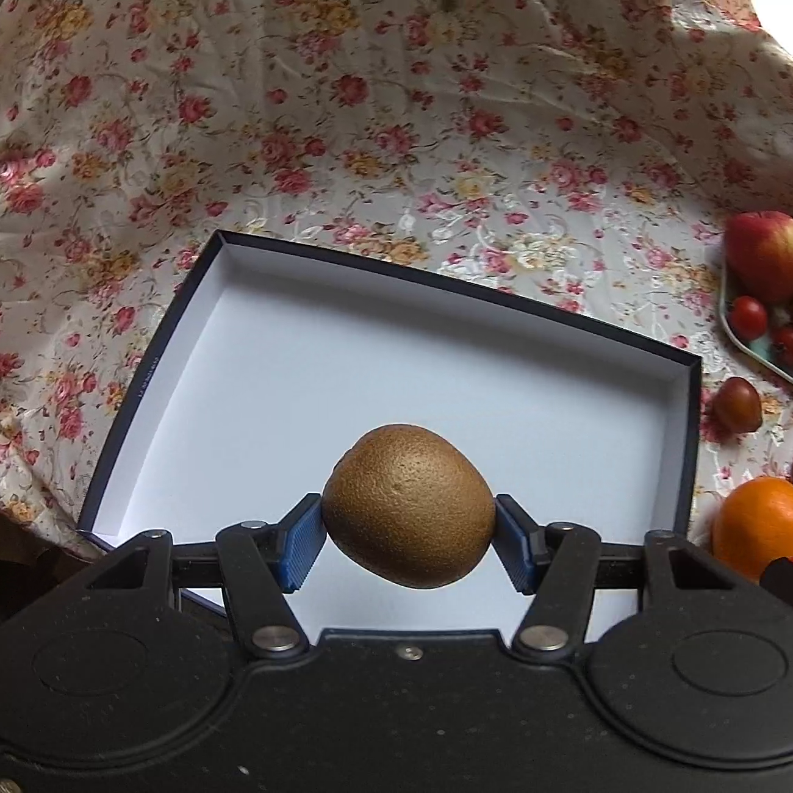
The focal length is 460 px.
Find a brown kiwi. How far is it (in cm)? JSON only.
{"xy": [409, 507], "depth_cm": 11.6}
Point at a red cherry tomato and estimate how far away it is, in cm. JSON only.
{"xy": [748, 315], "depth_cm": 26.1}
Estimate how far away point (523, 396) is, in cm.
26.4
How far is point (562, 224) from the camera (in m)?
0.319
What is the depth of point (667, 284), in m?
0.299
